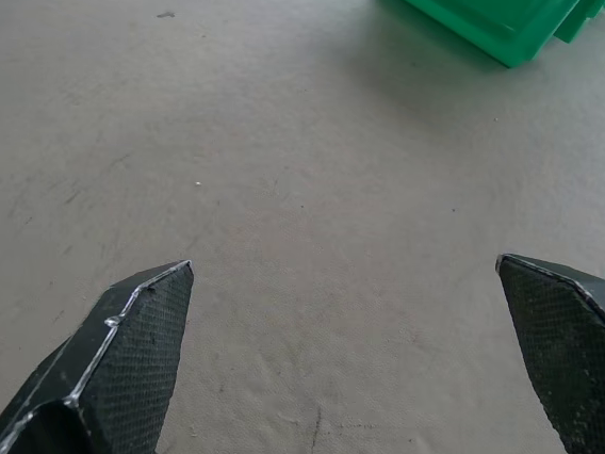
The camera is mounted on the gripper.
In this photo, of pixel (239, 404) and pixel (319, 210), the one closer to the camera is pixel (239, 404).
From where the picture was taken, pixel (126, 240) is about 5.7 inches away.
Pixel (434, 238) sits 6.1 inches from the camera.
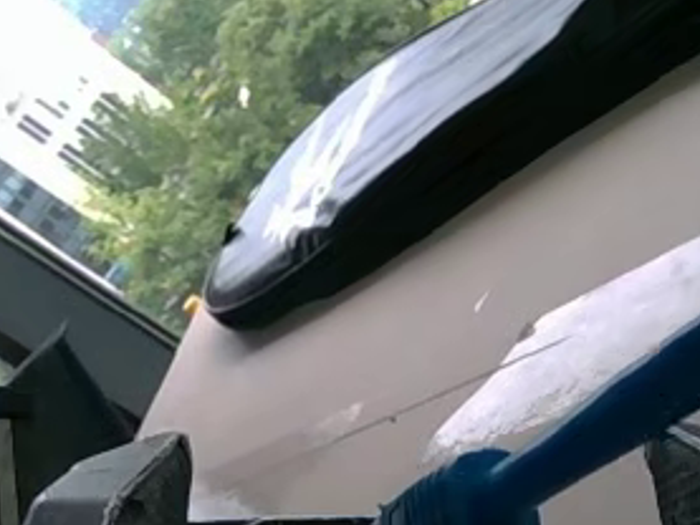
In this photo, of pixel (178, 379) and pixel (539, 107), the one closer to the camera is pixel (539, 107).
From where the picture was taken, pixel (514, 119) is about 20.1 inches away.
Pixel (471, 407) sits 15.6 inches from the camera.
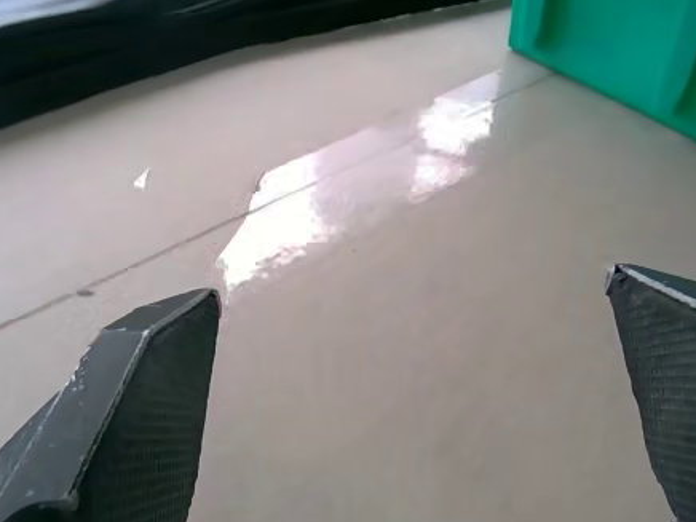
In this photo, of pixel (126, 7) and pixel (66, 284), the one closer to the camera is pixel (66, 284).
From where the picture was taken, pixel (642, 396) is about 3.6 inches away.
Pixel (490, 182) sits 10.5 inches from the camera.
